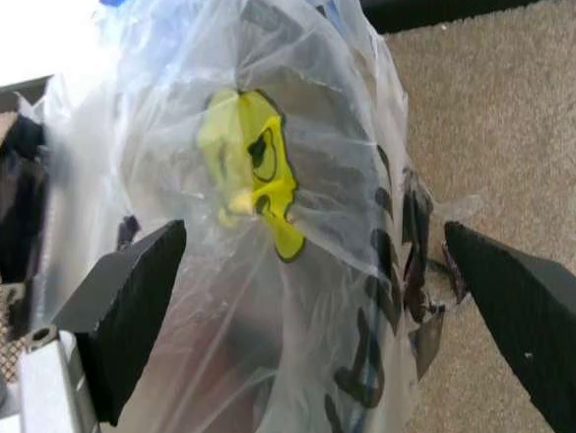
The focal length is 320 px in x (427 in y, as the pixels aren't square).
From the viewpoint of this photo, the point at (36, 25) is 44 centimeters away.
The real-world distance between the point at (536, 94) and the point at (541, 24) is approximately 6 centimeters.
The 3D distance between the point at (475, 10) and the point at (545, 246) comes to 22 centimeters.
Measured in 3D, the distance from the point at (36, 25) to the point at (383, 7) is 47 centimeters.
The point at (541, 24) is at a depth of 37 centimeters.
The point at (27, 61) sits 51 centimeters from the camera.
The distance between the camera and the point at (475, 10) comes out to 39 centimeters.
